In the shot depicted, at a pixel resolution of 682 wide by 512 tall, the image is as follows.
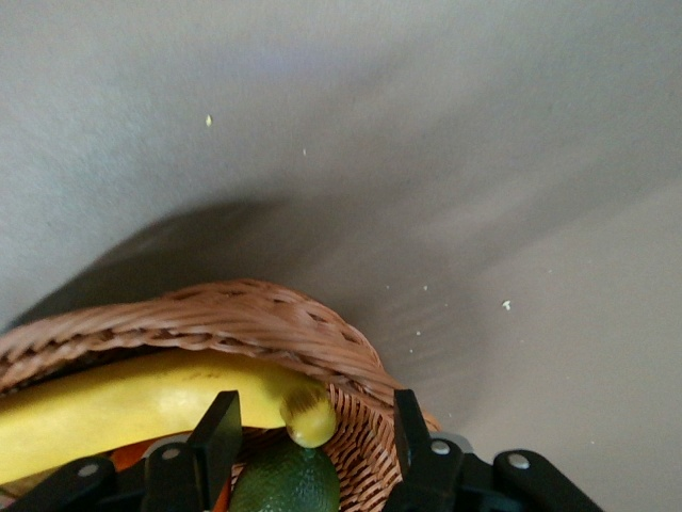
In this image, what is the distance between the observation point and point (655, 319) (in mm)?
231

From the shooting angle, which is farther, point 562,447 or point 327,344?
point 562,447

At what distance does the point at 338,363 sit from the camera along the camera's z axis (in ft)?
0.521

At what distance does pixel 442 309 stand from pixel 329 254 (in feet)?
0.232

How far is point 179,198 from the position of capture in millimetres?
189

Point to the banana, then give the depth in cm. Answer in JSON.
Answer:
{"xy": [139, 412], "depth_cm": 18.7}

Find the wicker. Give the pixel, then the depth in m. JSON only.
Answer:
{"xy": [266, 319], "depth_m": 0.158}

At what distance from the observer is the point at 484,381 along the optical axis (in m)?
0.254

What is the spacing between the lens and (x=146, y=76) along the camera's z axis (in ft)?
0.532

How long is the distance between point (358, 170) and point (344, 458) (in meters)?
0.180

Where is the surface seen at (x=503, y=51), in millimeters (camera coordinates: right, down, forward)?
(63, -81, 160)

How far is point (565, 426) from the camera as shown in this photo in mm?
278

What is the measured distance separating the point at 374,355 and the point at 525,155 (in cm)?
12.6

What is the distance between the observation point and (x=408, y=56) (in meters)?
0.160

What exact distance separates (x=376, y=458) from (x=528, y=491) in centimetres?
16.2

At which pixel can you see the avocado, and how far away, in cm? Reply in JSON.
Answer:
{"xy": [286, 482], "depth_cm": 22.6}

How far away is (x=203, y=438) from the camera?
0.122 metres

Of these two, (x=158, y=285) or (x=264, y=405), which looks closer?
(x=264, y=405)

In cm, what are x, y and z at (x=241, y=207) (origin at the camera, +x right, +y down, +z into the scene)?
(-4.8, -2.3, 19.2)

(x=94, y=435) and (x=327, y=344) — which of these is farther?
(x=94, y=435)
